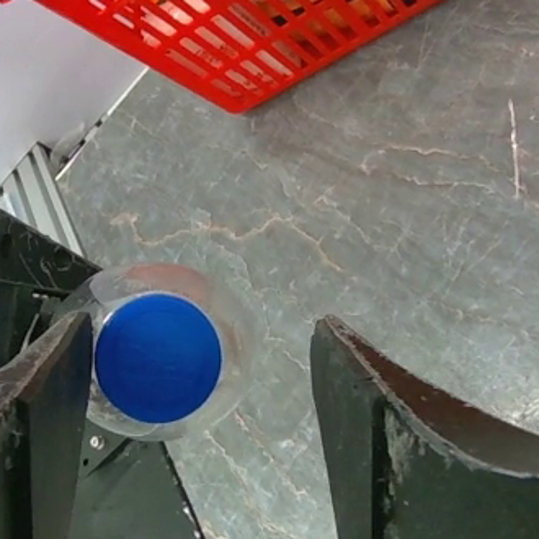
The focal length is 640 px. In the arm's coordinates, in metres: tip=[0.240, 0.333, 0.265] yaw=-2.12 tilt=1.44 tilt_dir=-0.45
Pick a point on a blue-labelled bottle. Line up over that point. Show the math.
Blue-labelled bottle: at (170, 332)
Spot straight below the gripper: (200, 329)
Gap right in the picture ~ -0.005 m
Gap up in the picture ~ -0.002 m
Picture right, in the arm's axes = (cos(yaw), sin(yaw)) = (cos(-2.12), sin(-2.12)) = (-0.522, -0.853)
Picture up, in the arm's axes = (-sin(yaw), cos(yaw)) = (0.853, -0.522)
Move = gap right * picture right + gap up * picture up = -0.005 * (-0.522, -0.853) + (-0.002) * (0.853, -0.522) = (0.001, 0.005) m
New position = tip + move = (0.240, 0.333) + (0.001, 0.005) = (0.241, 0.338) m
Distance to move = sqrt(0.001**2 + 0.005**2) = 0.005 m
Lined up before moving (within 0.02 m)? 0.005 < 0.02, so yes
